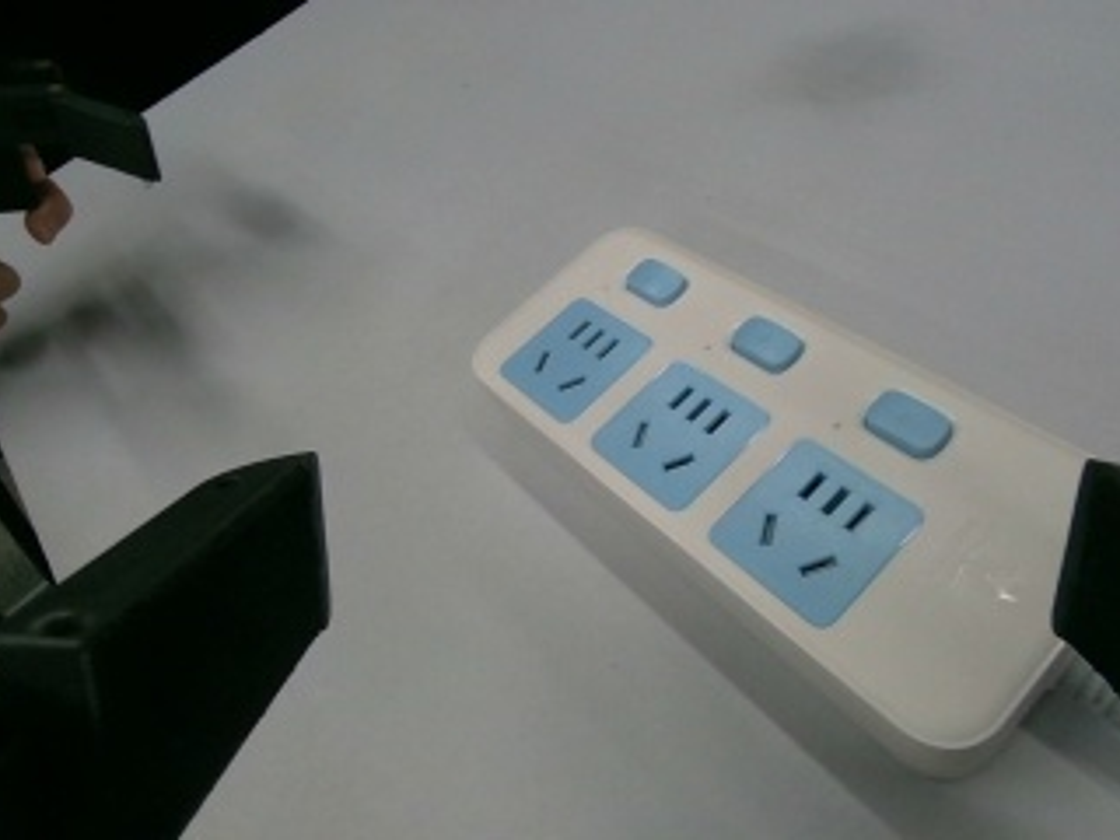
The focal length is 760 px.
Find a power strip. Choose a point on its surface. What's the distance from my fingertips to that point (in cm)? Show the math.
Where the fingertips would meet: pixel (671, 464), depth ≈ 11.2 cm
Power strip: pixel (841, 491), depth ≈ 16.7 cm
Ahead = object depth - fingertip depth = 16.7 - 11.2 = 5.5 cm
Right of the fingertips ≈ 4.2 cm
Down from the fingertips ≈ 0.9 cm
Straight-line distance = sqrt(ahead^2 + right^2 + down^2) = sqrt(5.5^2 + 4.2^2 + 0.9^2) = 7.0 cm
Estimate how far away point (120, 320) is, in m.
0.361
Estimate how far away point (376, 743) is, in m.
0.199
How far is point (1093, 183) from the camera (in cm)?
23.0
